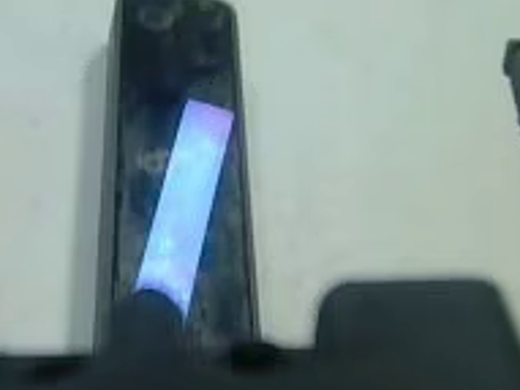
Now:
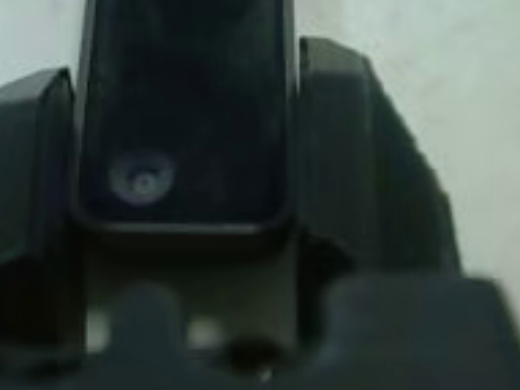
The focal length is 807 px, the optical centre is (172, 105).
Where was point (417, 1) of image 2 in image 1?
[307, 235]
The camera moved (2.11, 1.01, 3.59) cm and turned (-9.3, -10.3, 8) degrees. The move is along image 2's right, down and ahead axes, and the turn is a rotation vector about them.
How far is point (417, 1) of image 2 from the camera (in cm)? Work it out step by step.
In image 1: (307, 235)
Lens distortion: small
With the camera's turn undone = (307, 235) rotated by (9.3, 10.3, -8) degrees = (468, 75)
Shift in y = 75 - 1 = 74 px
Pixels from centre = 75 - 105 = -30 px
Depth = (focal length * move down - pixels from centre * move ahead) / shift = (807 * 1.01 - (-30) * 3.59) / 74 = (815.07 - (-107.7)) / 74 = 922.77 / 74 = 12.5 cm
